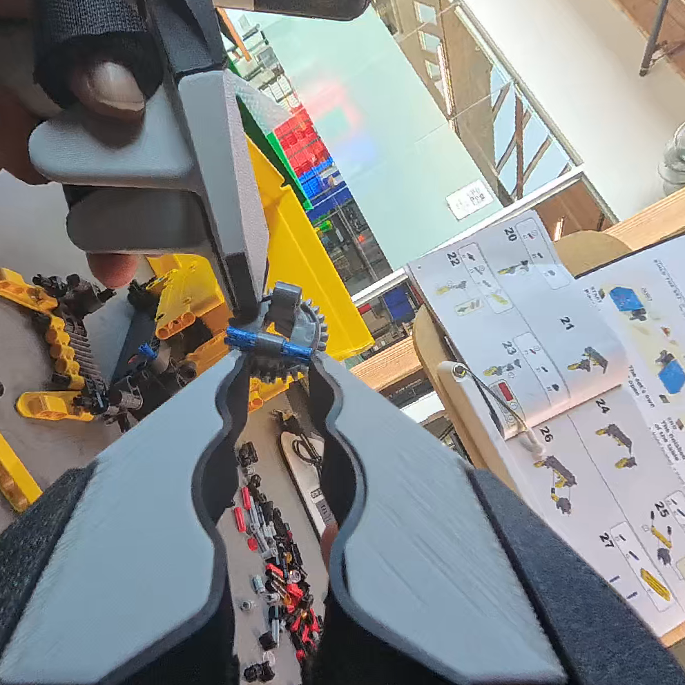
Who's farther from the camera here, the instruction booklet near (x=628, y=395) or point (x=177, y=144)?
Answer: The instruction booklet near (x=628, y=395).
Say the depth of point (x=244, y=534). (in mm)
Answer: About 330 mm.
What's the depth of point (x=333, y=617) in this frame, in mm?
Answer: About 71 mm.
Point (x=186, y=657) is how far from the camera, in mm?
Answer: About 62 mm.
